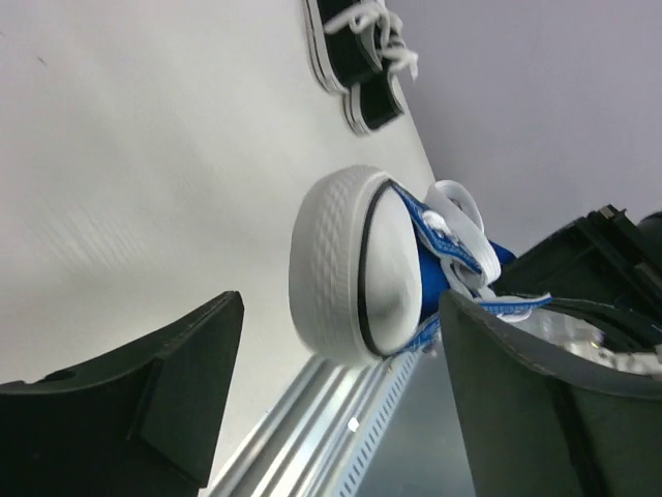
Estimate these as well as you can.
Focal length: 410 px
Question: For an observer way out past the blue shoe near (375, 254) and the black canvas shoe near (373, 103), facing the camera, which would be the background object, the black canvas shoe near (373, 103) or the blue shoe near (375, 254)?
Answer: the blue shoe

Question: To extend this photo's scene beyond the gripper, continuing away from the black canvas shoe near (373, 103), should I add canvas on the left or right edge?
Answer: left

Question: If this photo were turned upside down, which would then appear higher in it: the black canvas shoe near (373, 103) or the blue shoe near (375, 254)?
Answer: the blue shoe

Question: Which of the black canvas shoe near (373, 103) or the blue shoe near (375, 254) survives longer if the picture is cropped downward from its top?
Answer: the blue shoe

